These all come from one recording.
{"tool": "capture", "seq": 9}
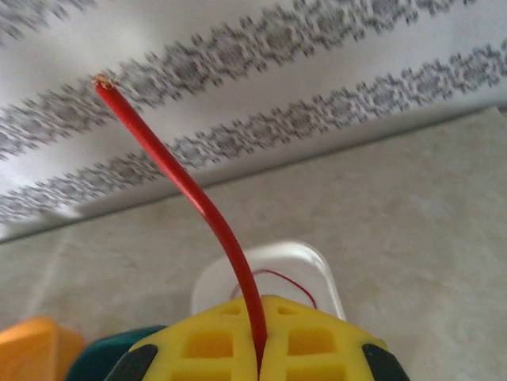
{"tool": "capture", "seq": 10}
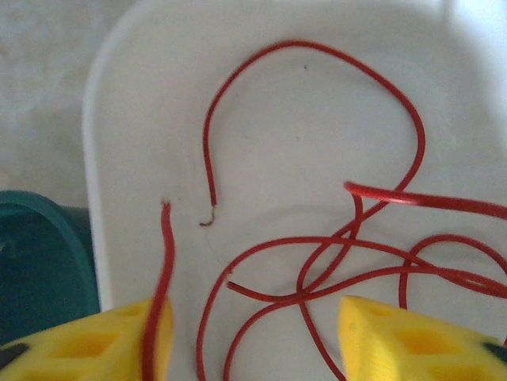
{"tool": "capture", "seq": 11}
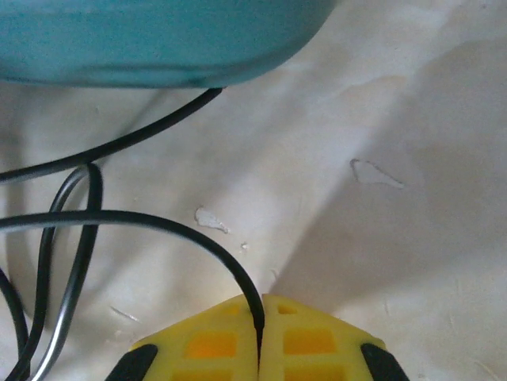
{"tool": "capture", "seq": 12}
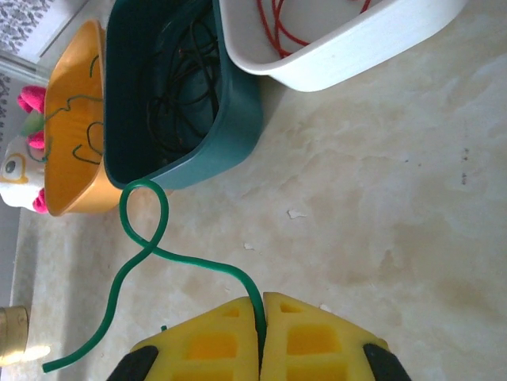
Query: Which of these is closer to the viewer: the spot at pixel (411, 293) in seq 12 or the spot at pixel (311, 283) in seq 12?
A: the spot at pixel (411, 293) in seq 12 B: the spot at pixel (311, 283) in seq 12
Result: A: the spot at pixel (411, 293) in seq 12
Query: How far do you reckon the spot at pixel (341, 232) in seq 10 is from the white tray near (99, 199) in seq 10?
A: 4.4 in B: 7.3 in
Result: A: 4.4 in
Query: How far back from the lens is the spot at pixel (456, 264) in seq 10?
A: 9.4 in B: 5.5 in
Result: B: 5.5 in
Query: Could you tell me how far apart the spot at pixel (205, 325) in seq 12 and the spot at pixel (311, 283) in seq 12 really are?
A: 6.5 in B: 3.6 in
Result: A: 6.5 in
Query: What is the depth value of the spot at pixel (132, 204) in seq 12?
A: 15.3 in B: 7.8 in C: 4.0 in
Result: A: 15.3 in
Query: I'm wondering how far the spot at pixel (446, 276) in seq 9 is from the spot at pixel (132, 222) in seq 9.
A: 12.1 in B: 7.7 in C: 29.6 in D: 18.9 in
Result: D: 18.9 in
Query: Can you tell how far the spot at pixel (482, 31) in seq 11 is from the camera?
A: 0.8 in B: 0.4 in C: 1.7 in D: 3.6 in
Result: D: 3.6 in
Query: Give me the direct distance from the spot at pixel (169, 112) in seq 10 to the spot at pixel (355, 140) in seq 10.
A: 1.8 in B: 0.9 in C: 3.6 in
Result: C: 3.6 in
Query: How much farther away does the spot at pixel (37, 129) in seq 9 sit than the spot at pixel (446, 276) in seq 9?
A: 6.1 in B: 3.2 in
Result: B: 3.2 in
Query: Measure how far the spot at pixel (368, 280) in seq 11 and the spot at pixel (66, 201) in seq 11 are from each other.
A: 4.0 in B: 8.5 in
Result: A: 4.0 in
